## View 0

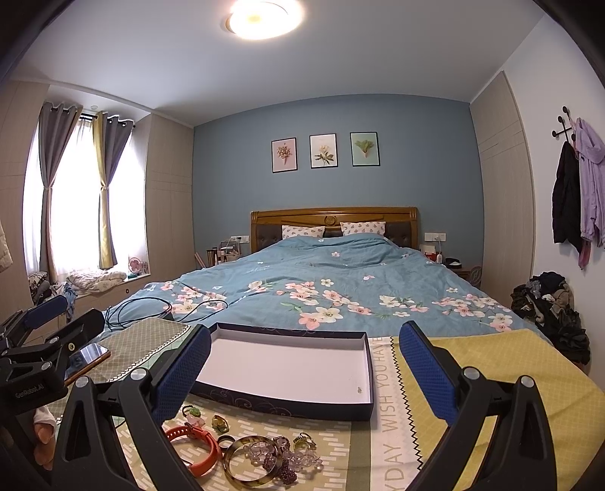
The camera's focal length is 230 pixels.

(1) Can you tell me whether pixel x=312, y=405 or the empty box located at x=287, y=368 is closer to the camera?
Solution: pixel x=312, y=405
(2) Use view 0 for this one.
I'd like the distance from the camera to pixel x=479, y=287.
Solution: 6.9 ft
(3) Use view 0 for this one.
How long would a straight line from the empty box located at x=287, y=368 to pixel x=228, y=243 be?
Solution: 8.6 ft
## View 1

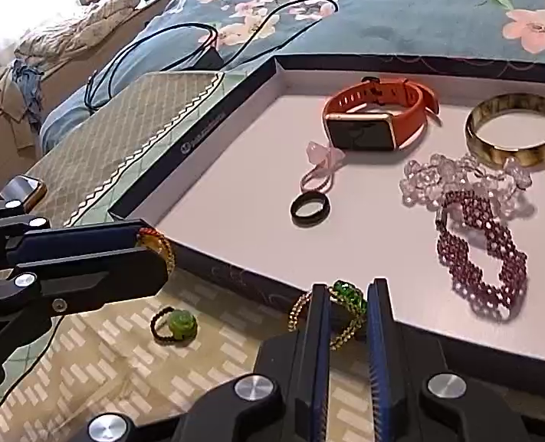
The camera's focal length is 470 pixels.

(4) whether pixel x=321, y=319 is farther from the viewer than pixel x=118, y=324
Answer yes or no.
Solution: no
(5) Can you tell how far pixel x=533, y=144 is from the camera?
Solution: 0.8 ft
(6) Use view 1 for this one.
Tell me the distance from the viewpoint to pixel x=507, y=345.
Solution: 0.5 ft
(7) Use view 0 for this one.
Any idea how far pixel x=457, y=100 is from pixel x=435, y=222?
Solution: 5.3 ft
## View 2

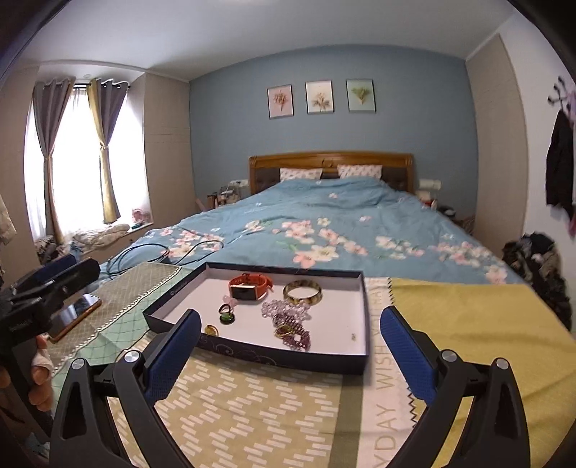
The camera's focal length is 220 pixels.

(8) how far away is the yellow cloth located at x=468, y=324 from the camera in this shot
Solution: 0.7 ft
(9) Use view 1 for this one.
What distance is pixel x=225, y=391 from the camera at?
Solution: 0.3 ft
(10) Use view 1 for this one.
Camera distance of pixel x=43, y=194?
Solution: 1.4 ft
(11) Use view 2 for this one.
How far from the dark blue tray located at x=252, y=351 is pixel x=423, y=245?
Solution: 2.6 ft
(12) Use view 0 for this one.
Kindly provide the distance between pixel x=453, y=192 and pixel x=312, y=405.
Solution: 8.6 ft
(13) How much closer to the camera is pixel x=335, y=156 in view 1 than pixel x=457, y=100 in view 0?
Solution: 5.0 ft
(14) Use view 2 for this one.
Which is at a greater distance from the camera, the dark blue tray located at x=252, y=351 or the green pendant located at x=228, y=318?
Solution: the green pendant
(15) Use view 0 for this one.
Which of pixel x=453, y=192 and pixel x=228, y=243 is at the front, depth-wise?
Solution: pixel x=453, y=192
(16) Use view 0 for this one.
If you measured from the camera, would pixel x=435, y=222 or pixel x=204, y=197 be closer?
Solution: pixel x=435, y=222
